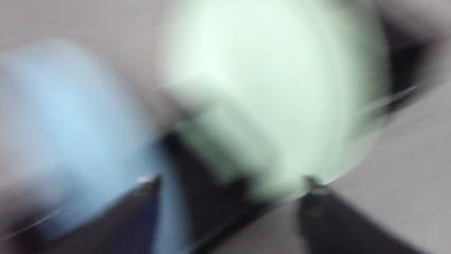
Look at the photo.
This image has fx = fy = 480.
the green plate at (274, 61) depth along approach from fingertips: 27.7 centimetres
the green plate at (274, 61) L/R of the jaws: Right
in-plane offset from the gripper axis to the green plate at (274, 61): Right 3.6 centimetres / down 4.2 centimetres
